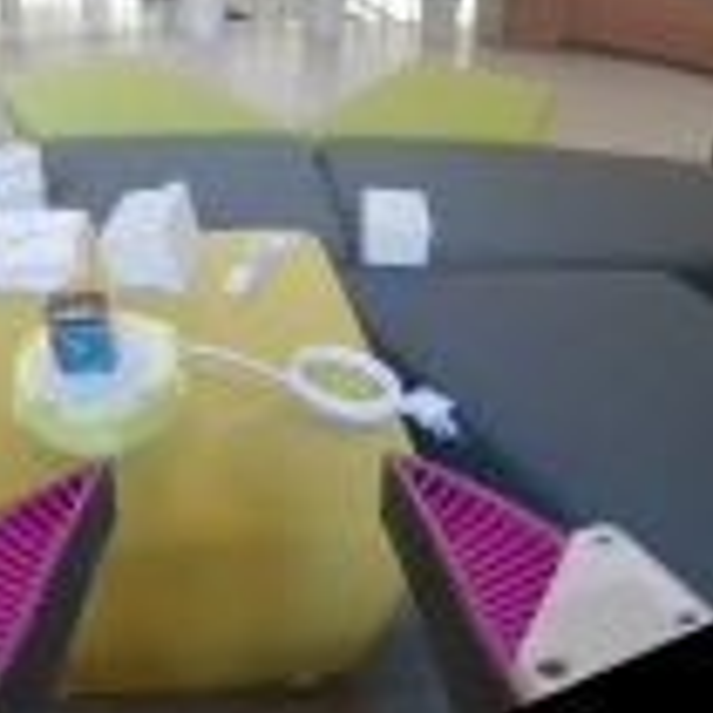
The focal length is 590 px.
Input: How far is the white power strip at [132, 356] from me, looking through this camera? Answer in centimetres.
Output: Maybe 42.9 cm.
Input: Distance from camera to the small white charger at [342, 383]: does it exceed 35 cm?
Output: yes
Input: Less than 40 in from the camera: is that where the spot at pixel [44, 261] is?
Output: yes
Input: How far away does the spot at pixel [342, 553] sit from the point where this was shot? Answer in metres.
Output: Its depth is about 0.413 m.
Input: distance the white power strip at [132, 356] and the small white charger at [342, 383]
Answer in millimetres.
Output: That's roughly 177 mm.
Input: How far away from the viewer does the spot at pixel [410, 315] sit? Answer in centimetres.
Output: I'd say 66.0 cm.
